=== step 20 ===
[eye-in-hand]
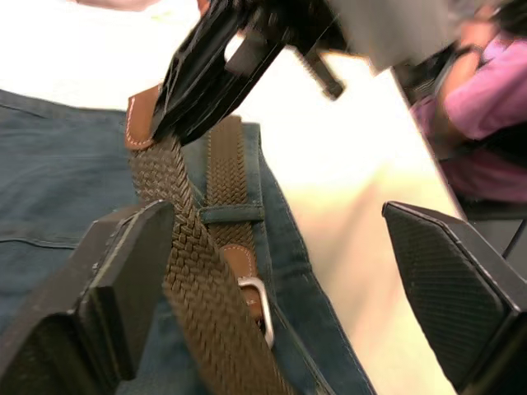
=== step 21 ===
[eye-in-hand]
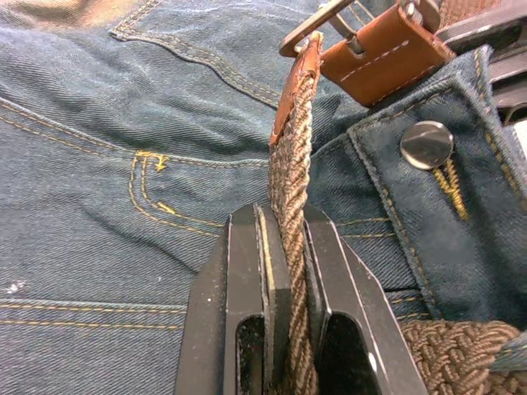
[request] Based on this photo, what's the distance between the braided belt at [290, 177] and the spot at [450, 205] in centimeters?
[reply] approximately 5.8 centimeters
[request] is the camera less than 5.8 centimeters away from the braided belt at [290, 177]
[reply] no
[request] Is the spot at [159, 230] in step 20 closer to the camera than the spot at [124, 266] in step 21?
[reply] yes
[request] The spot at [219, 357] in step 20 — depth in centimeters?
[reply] approximately 14.5 centimeters
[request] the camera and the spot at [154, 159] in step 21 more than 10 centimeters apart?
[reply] yes
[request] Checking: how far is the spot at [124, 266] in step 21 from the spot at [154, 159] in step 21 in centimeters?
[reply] approximately 5.6 centimeters
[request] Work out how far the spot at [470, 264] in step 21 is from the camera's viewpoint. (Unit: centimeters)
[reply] approximately 9.7 centimeters
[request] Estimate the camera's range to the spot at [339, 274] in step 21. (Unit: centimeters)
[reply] approximately 6.4 centimeters
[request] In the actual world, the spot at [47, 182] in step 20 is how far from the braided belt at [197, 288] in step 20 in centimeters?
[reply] approximately 18.7 centimeters
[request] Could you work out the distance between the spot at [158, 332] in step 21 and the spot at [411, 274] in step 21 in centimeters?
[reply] approximately 9.8 centimeters
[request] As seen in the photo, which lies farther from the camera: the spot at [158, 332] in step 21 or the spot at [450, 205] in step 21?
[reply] the spot at [158, 332] in step 21
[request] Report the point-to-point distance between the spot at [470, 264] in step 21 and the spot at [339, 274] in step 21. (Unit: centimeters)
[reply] approximately 5.8 centimeters
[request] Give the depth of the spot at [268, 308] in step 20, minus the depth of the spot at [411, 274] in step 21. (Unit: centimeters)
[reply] 6.8 centimeters
